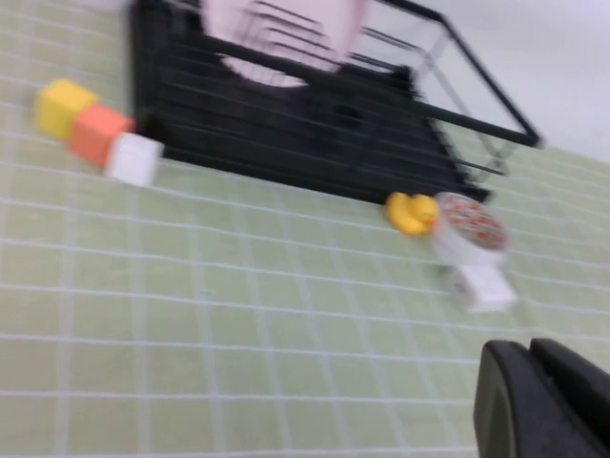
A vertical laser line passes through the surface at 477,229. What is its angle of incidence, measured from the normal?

31°

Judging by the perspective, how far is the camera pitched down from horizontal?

37°

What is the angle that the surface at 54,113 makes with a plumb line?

4°

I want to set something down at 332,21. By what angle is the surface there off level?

82°

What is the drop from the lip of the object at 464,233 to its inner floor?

1 inch

